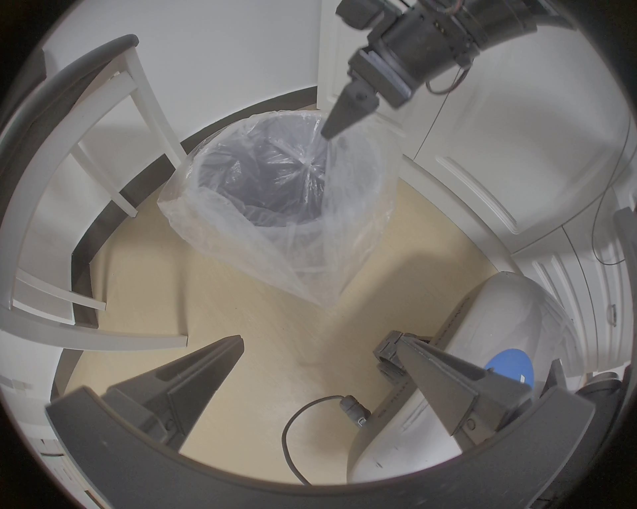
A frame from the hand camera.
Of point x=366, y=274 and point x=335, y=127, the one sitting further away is point x=366, y=274.
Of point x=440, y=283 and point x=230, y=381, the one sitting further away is point x=440, y=283.
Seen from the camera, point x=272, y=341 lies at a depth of 31.7 cm.
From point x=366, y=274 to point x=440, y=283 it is 20.0 cm.
